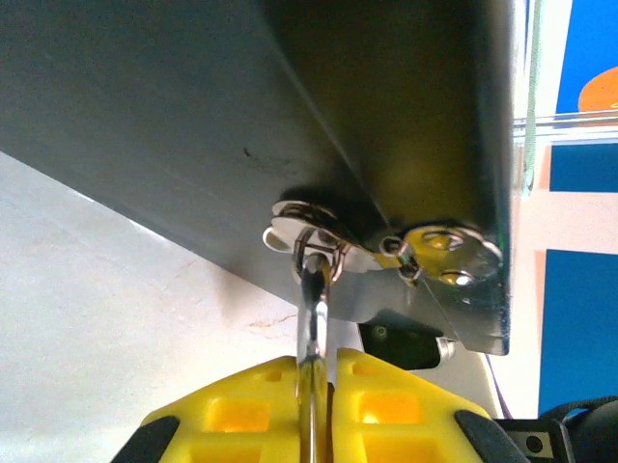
Query: What's the camera's distance to the spot at pixel [414, 250]? No need to be exact.
Result: 7 cm
Query: Measure the straight-line distance from the spot at pixel [109, 149] to the spot at pixel [35, 286]. No need to be exact.
Result: 4 cm
Query: So how much further back is the spot at pixel [575, 136] than the spot at pixel [109, 149], then? No need to be exact.
Result: 61 cm
Query: Is it the case that the spot at pixel [562, 324] lies farther from the camera than the spot at pixel [35, 286]? Yes or no?
Result: Yes
Query: Compute the depth of the spot at pixel [169, 159] in camera coordinates. No need to be exact.
Result: 6 cm
Query: Tell me how far it is between the spot at pixel [15, 305] and the spot at pixel [169, 159]. No need to be exact.
Result: 5 cm
